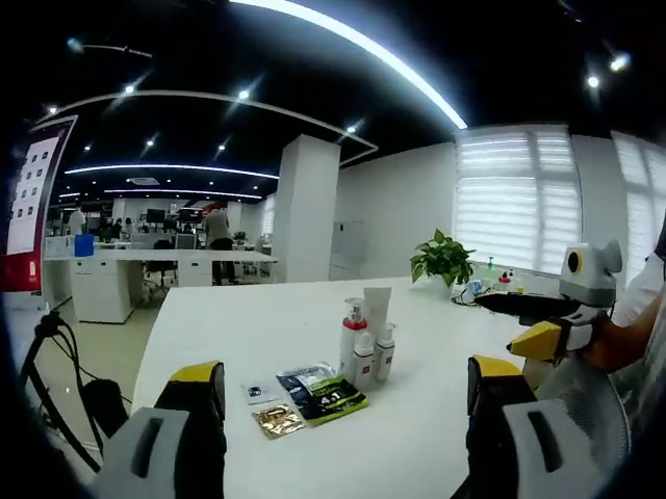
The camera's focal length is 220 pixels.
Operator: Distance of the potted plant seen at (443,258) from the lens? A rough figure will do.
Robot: ~108 cm
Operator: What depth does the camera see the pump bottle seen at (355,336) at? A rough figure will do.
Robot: ~36 cm
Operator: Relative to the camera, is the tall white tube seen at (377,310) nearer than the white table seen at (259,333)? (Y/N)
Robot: Y
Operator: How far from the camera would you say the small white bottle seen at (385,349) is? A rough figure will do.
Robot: ~38 cm
